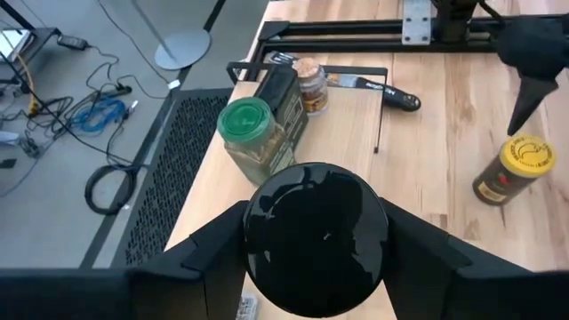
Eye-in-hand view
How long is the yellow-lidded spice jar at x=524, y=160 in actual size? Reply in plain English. Roughly 10.5 centimeters.
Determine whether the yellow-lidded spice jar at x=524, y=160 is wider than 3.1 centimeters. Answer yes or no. yes
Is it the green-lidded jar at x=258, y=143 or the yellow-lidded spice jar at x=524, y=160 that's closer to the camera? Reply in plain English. The green-lidded jar is closest.
